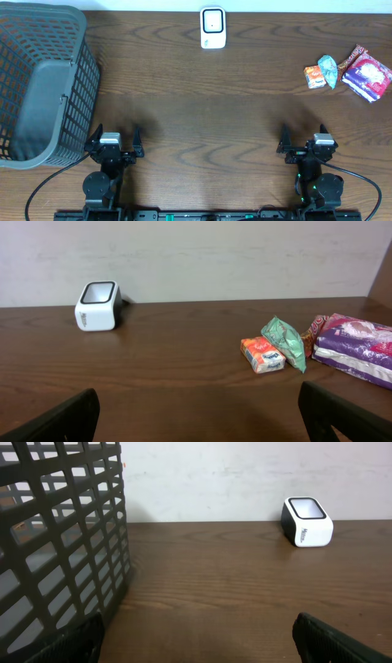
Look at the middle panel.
How wide do my fingers need to spread to hold the orange snack packet at pixel x=261, y=354? In cm, please. roughly 5 cm
